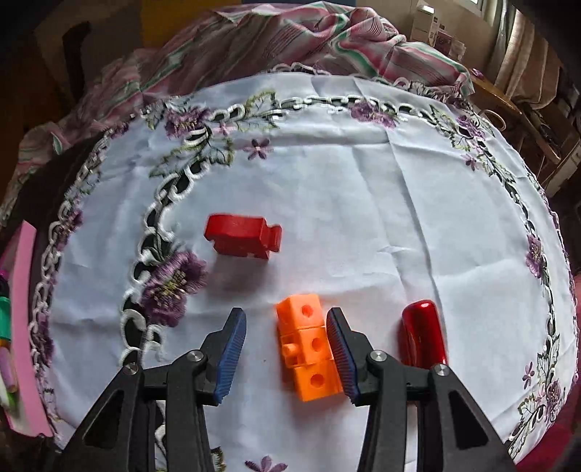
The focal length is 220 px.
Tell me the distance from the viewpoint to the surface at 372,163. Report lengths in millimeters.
Somewhere near 188 millimeters.
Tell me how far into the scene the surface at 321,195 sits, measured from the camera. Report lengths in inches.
I'd estimate 6.9 inches.
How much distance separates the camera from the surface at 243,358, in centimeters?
12.8 centimeters from the camera.
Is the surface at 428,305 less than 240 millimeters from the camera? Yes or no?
yes
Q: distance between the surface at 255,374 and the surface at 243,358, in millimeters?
13 millimeters or so.
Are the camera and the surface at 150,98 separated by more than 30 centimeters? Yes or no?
yes
